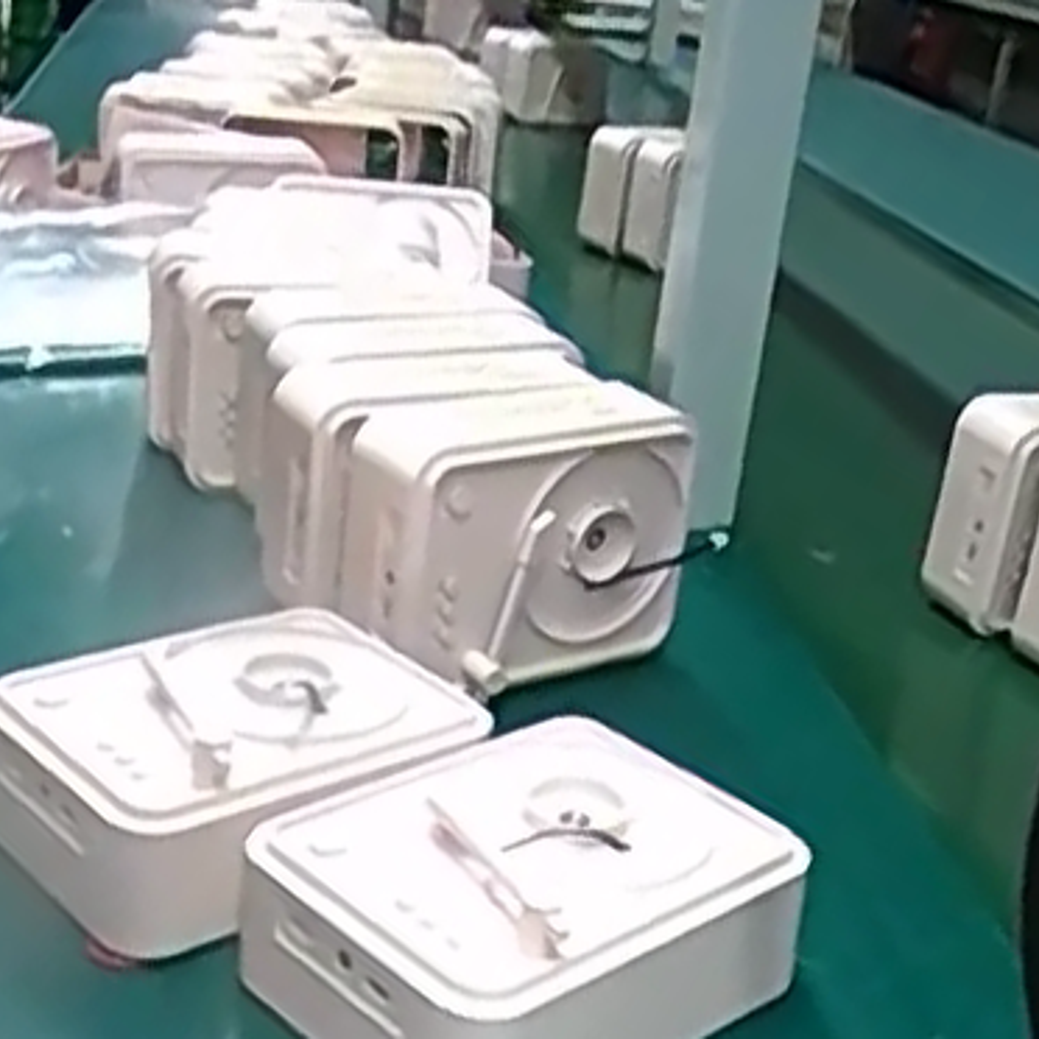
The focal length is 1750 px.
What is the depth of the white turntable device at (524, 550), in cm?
63.4
